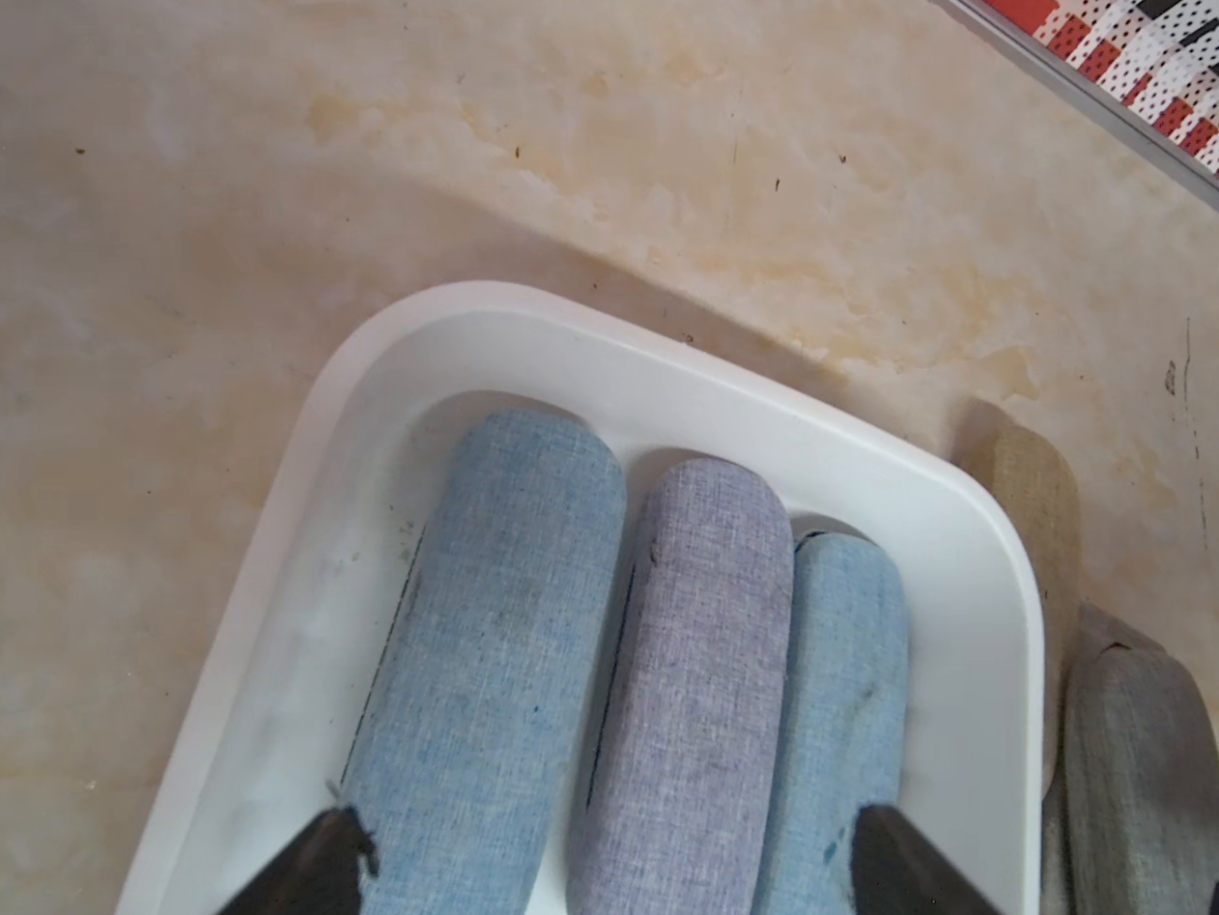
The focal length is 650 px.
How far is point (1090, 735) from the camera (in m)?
0.269
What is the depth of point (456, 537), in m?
0.194
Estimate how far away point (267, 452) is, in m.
0.213
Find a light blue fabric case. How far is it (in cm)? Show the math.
Location: (461, 757)
Opposite edges: (376, 673), (576, 735)
Size in pixels = √((576 - 376)² + (735 - 673)²) = 209 px
Actual size ≈ 6.1 cm
Distance from the camera = focal length · actual size / size in pixels = 650 · 6.1 / 209 = 19.0 cm
